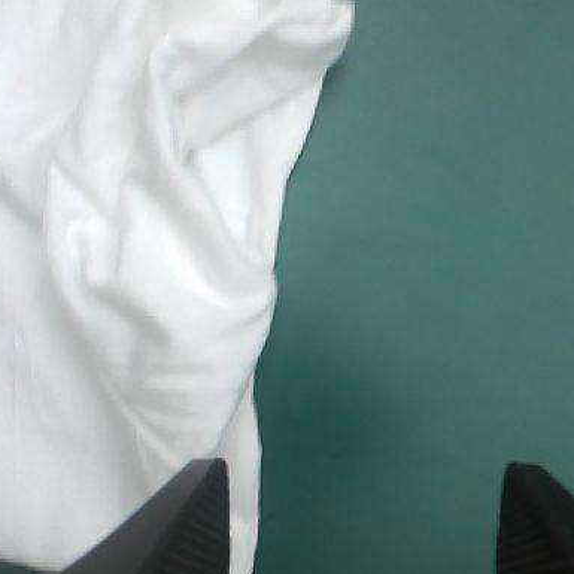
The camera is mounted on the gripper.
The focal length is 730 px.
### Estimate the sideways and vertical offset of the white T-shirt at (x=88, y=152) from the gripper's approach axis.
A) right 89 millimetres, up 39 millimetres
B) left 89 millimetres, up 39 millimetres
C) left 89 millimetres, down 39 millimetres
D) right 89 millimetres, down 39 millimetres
B) left 89 millimetres, up 39 millimetres

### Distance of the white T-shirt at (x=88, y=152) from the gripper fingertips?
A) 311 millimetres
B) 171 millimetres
B) 171 millimetres

